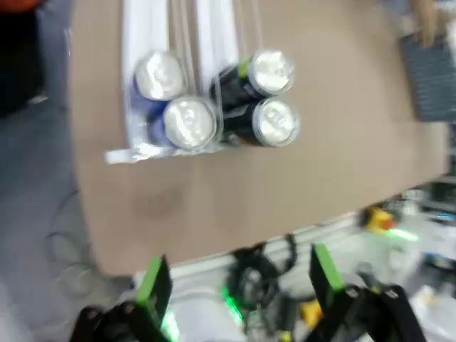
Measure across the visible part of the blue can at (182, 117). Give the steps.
Real size ≈ 4.9 cm
Edge pixels: (182, 96), (182, 148)
Apparent size = 148 - 96 = 52 px
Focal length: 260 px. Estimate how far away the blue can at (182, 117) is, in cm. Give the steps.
Distance from the camera = focal length * real size / apparent size = 260 * 4.9 / 52 = 24.5 cm
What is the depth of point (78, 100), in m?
0.31
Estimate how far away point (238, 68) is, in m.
0.29
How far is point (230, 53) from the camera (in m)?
0.40
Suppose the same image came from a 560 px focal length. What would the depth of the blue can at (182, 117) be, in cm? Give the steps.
Distance from the camera = focal length * real size / apparent size = 560 * 4.9 / 52 = 52.8 cm
